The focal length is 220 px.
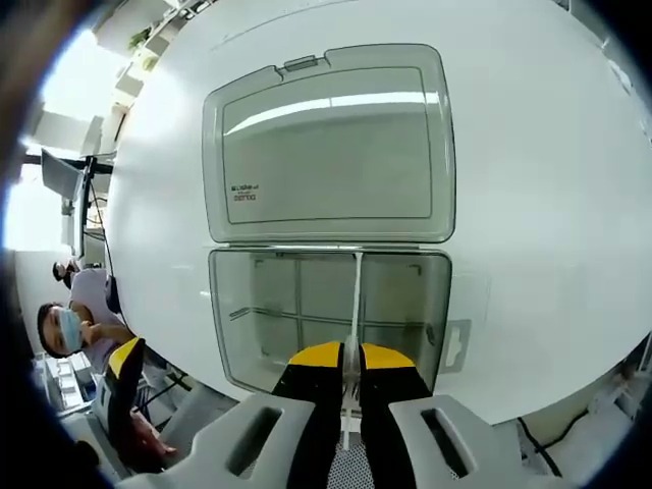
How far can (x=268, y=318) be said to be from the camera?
0.18m

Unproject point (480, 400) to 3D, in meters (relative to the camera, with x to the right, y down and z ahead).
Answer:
(0.134, 0.149, 0.138)

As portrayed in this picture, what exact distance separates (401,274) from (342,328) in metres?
0.06

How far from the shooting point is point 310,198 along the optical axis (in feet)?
0.42

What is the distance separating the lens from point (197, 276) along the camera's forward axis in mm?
205

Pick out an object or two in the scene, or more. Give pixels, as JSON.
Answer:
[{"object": "clear plastic case", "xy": [331, 306]}, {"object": "divider", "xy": [355, 306]}]

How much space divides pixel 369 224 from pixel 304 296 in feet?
0.28

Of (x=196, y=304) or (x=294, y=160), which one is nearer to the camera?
(x=294, y=160)

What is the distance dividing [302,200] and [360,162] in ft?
0.14

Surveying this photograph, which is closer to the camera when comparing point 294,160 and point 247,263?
point 294,160

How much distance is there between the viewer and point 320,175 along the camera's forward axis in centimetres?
12.1

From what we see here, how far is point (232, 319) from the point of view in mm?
158

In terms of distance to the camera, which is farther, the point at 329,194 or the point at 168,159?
the point at 168,159

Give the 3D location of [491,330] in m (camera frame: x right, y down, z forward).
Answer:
(0.123, 0.068, 0.138)

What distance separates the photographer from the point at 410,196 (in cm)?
11.3

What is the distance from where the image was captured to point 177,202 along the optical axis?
213 millimetres

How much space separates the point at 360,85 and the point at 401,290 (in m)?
0.14

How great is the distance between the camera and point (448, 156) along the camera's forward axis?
98 mm
